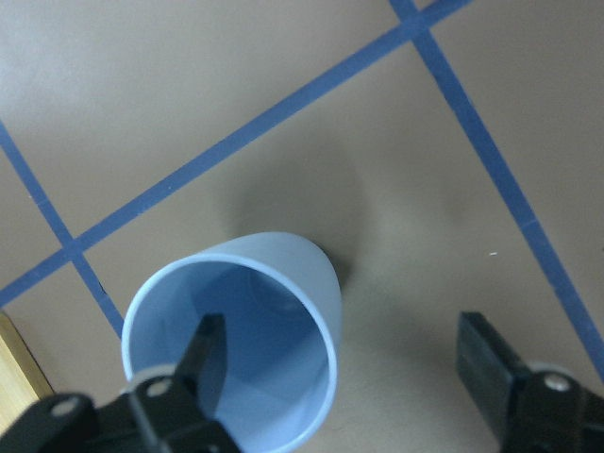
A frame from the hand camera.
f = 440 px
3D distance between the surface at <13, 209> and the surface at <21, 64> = 8.9 cm
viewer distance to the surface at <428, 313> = 24.2 cm
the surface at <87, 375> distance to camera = 28.8 cm
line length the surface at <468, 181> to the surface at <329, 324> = 12.2 cm
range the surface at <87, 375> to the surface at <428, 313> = 22.1 cm
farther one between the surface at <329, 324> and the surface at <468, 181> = The surface at <468, 181>
